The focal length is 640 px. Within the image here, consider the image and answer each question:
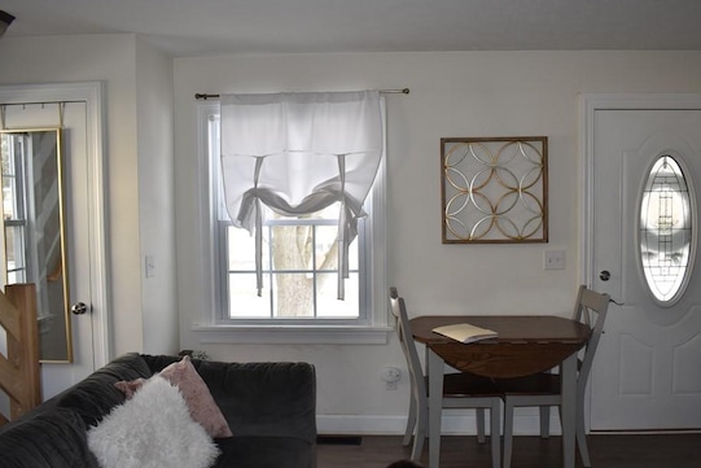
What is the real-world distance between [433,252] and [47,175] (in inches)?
82.6

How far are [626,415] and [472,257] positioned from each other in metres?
1.29

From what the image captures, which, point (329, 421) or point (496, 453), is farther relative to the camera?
point (329, 421)

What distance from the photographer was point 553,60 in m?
3.62

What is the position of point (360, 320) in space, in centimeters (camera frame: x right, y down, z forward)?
(6, 51, 373)

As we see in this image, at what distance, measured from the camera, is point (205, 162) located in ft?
12.3

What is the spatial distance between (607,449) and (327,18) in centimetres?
269

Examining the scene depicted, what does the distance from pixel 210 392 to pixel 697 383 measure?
2.80 m

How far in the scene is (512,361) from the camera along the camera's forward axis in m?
3.03

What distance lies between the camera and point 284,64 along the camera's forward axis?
3684mm

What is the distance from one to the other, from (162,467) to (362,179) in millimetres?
1956

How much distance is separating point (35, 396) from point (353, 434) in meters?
1.78

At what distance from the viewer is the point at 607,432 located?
3.68 m

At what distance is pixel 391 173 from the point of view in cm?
367

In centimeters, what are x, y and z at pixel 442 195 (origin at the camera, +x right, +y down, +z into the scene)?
(53, -22, 364)

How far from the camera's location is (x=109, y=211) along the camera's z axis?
10.6ft

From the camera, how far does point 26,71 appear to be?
326cm

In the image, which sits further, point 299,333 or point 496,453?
point 299,333

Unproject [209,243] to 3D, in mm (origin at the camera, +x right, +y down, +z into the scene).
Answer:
(-836, 54, 3773)

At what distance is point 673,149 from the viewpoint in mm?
3618
